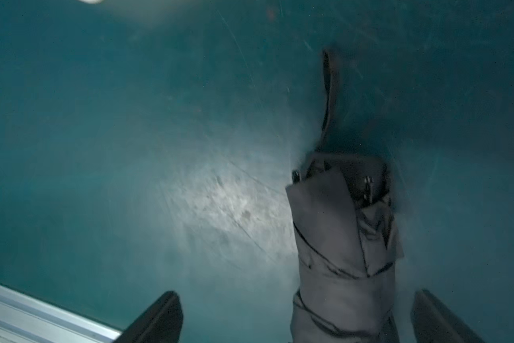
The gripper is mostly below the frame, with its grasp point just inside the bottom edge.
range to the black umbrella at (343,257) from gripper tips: 6cm
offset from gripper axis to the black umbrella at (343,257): right: 2cm; down: 2cm
